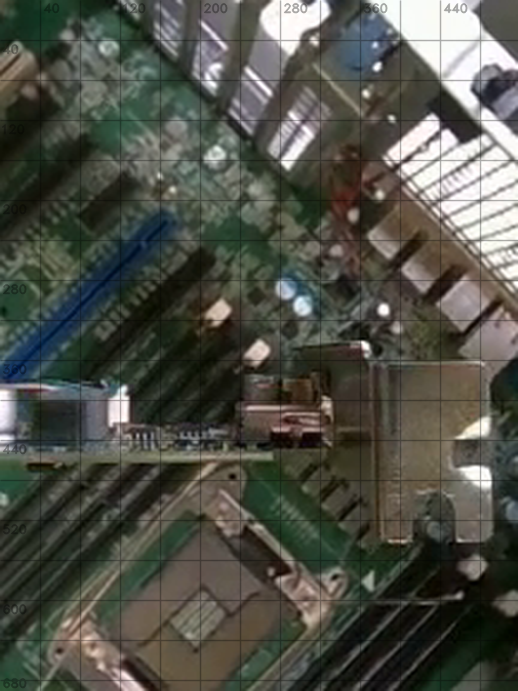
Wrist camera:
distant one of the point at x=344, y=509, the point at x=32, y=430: the point at x=344, y=509
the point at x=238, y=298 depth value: 36.3 cm
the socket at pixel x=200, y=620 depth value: 35.7 cm
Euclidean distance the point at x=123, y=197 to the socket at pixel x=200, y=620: 16.2 cm
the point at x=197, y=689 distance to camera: 35.6 cm
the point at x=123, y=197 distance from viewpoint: 35.6 cm
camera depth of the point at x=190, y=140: 36.3 cm
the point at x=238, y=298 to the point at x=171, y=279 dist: 2.8 cm
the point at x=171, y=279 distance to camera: 35.3 cm
